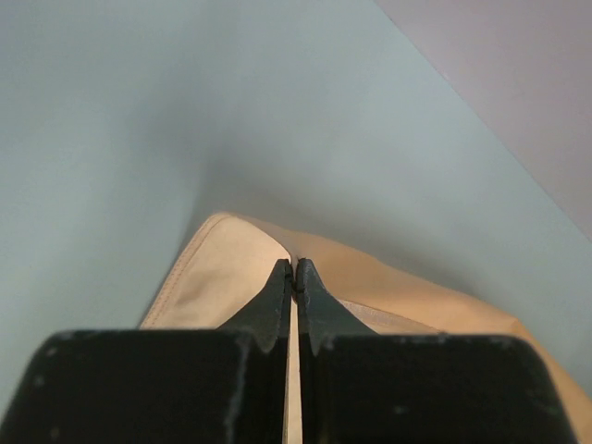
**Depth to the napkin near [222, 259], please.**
About 25 centimetres.

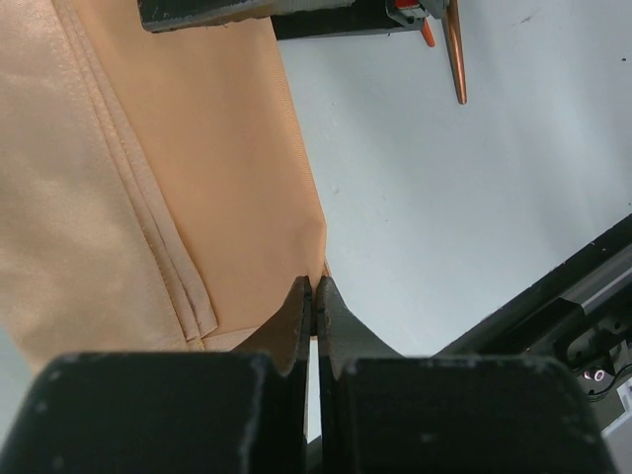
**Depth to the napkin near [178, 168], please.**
About 19 centimetres.

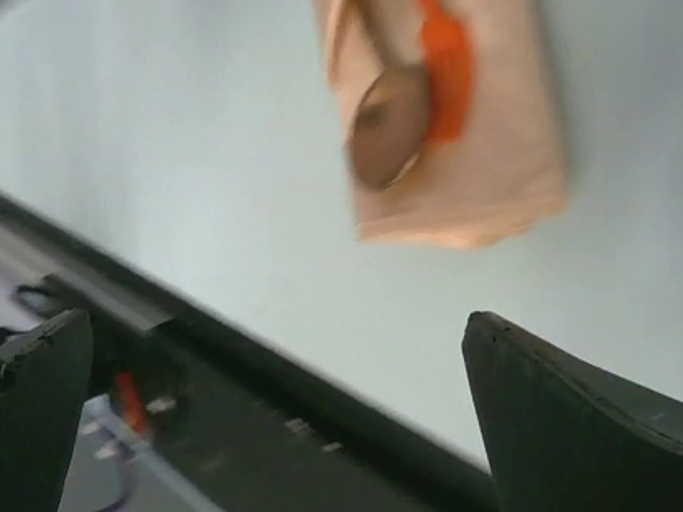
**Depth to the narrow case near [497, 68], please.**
About 24 centimetres.

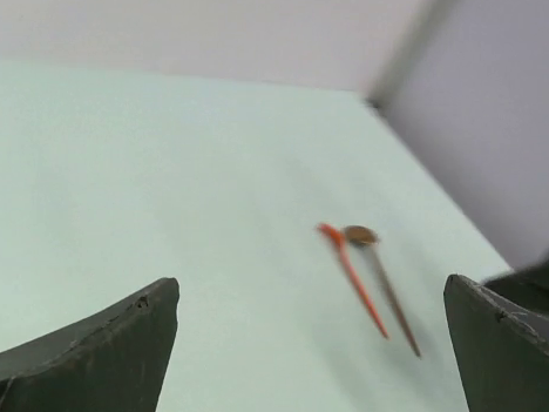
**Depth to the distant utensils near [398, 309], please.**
About 58 centimetres.

